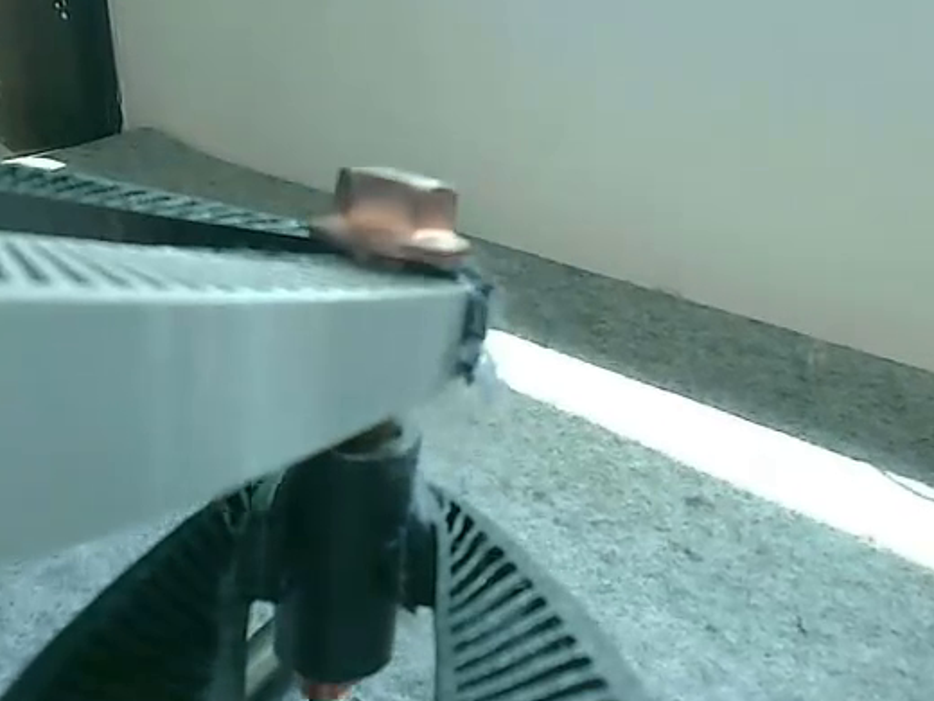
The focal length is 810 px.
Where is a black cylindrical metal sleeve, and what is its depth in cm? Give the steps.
Pixel: (340, 511)
Endpoints: (279, 544), (402, 559)
Apparent span = √((402 - 279)² + (559 - 544)²) = 124 px
Physical span ≈ 1.8 cm
Depth = focal length · physical span / apparent span = 810 · 1.8 / 124 = 11.8 cm
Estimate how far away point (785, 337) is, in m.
0.442
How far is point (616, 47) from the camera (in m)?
0.456
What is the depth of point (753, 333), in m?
0.446
